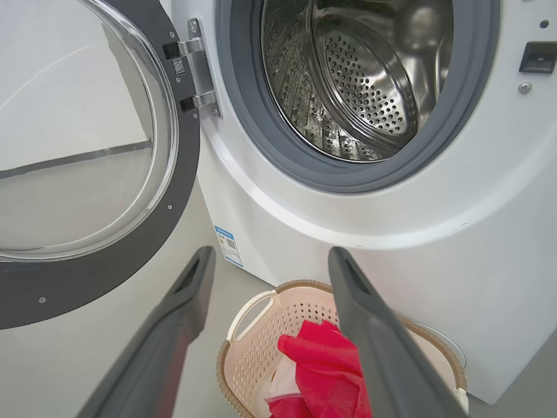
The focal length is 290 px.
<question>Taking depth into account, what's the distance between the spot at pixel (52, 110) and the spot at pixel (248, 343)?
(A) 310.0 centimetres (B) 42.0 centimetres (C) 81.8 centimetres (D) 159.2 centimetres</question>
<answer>B</answer>
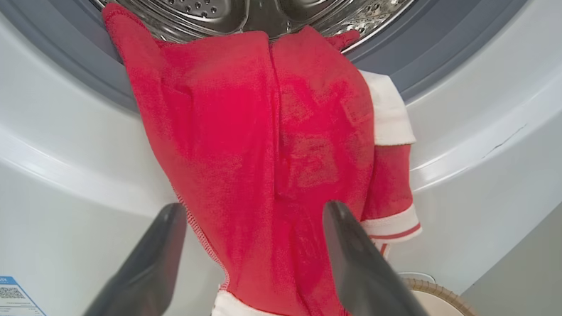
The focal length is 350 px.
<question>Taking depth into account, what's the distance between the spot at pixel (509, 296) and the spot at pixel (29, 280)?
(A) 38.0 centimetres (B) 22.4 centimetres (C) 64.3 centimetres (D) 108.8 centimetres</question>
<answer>C</answer>
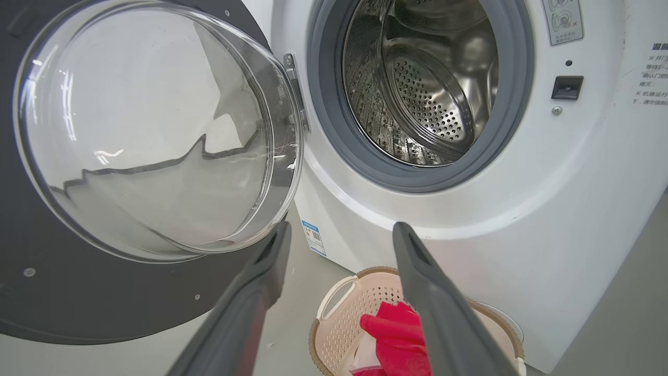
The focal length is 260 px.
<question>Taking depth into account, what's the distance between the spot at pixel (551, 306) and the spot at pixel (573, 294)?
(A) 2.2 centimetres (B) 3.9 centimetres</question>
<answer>B</answer>
